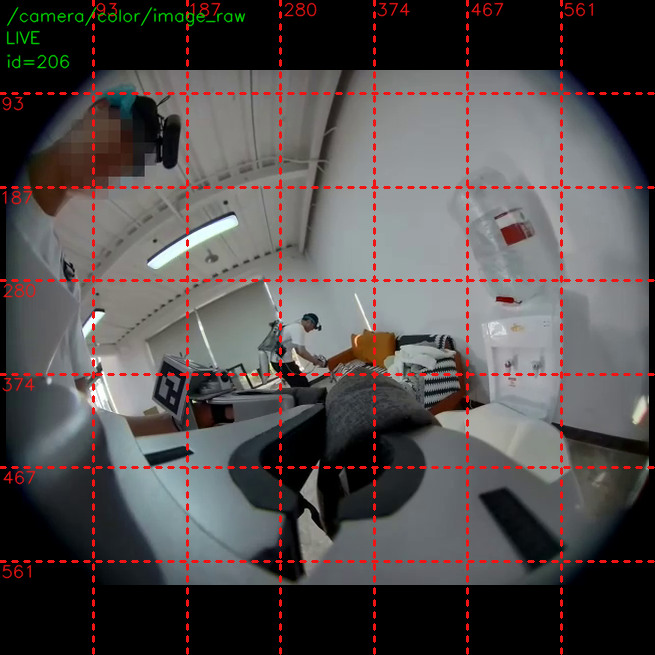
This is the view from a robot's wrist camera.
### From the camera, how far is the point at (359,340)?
~77.0 inches

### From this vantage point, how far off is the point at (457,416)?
~19.4 inches

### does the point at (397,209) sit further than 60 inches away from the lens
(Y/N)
N

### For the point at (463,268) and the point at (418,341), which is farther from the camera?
the point at (418,341)

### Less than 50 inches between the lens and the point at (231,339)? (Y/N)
N

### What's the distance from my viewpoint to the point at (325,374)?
~120.4 inches

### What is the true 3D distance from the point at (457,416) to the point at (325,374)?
~106.5 inches

